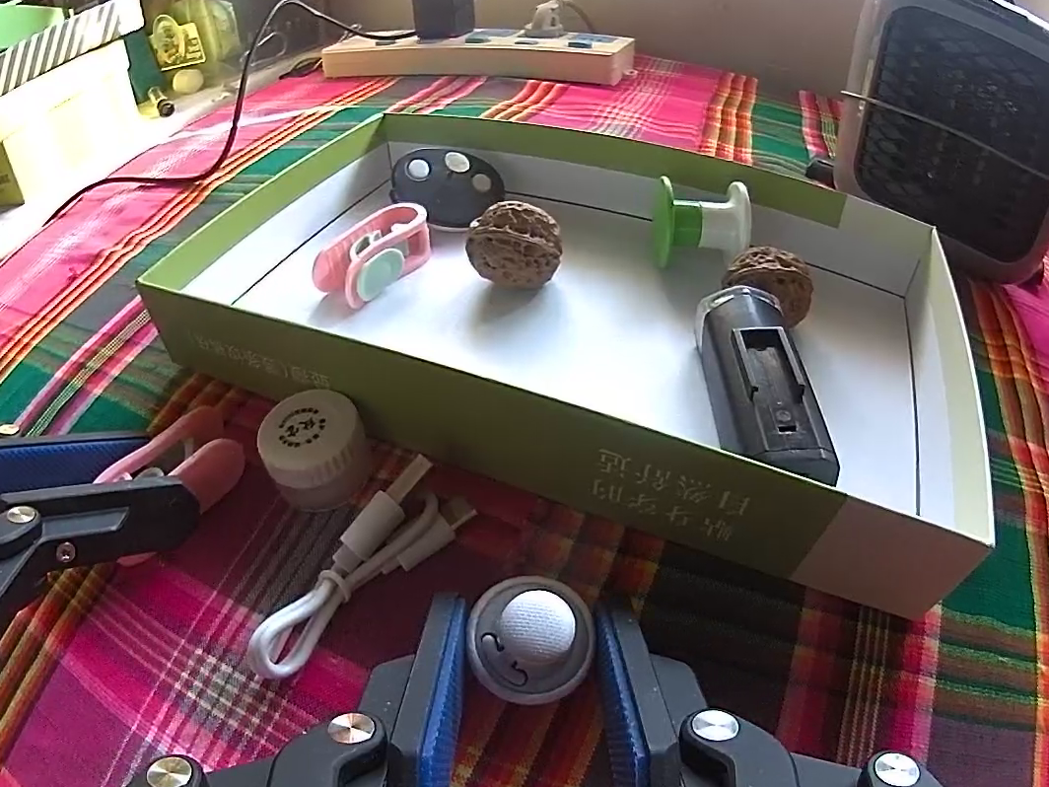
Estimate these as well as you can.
Query: Which way, right or left, should you tell someone standing in front of the camera and facing it to turn so the white jar is straight ahead?
Result: Right.
Query: Would a person facing the camera see the walnuts to the right of the white jar?
Result: No.
